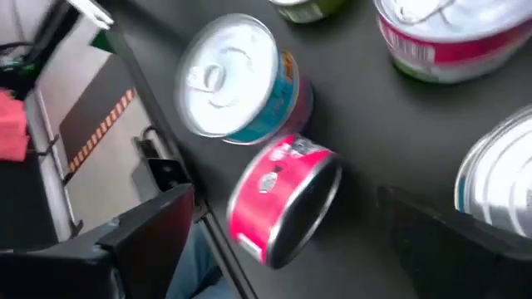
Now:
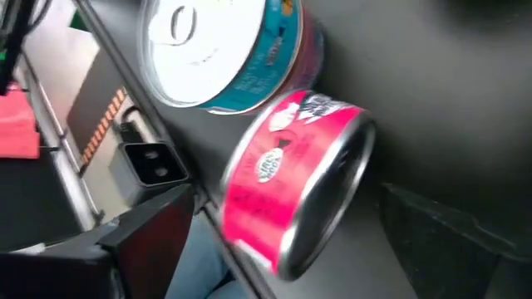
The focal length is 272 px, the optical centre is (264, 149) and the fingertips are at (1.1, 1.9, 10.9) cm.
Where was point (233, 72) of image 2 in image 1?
[249, 118]
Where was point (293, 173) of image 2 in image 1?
[282, 189]
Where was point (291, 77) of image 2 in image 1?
[288, 123]
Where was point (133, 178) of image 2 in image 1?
[153, 185]
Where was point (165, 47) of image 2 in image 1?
[199, 92]
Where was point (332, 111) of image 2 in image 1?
[311, 152]
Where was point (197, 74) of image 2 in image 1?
[221, 114]
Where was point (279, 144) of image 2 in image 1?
[275, 170]
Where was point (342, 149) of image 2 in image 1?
[314, 178]
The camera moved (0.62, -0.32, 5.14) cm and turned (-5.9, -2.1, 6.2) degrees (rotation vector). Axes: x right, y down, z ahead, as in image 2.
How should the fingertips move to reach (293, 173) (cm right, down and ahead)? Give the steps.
Match in image 1: (282, 189)
Lens distortion: small
Corrected for the turn = (282, 189) rotated by (5.9, 2.1, -6.2) degrees = (295, 158)
Parallax in y = 158 - 173 = -15 px
Pixels from centre = 158 - 149 = 9 px
Depth = (focal length * move down - pixels from centre * move ahead) / parallax = (272 * (-0.32) - 9 * 5.14) / (-15) = (-87.04 - 46.26) / (-15) = -133.3 / (-15) = 8.9 cm
Right of the camera = (x - centre x) * depth / focal length = (293 - 264) * 8.9 / 272 = 0.9 cm
Down from the camera = (y - centre y) * depth / focal length = (173 - 149) * 8.9 / 272 = 0.8 cm
Offset = (right, down, depth) - fingertips = (0.9, 0.8, 8.9) - (1.1, 1.9, 10.9) = (-0.2, -1.1, -2.0) cm
Between the fingers? maybe
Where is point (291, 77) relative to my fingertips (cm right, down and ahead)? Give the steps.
Match in image 1: (288, 123)
Lens distortion: small
Corrected for the turn = (288, 123) rotated by (5.9, 2.1, -6.2) degrees = (294, 91)
Parallax in y = 91 - 77 = 14 px
Pixels from centre = 91 - 149 = -58 px
Depth = (focal length * move down - pixels from centre * move ahead) / parallax = (272 * (-0.32) - (-58) * 5.14) / 14 = (-87.04 - (-298.12)) / 14 = 211.08 / 14 = 15.1 cm
Right of the camera = (x - centre x) * depth / focal length = (291 - 264) * 15.1 / 272 = 1.5 cm
Down from the camera = (y - centre y) * depth / focal length = (77 - 149) * 15.1 / 272 = -4.0 cm
Offset = (right, down, depth) - fingertips = (1.5, -4.0, 15.1) - (1.1, 1.9, 10.9) = (0.4, -5.9, 4.2) cm
Between the fingers? no
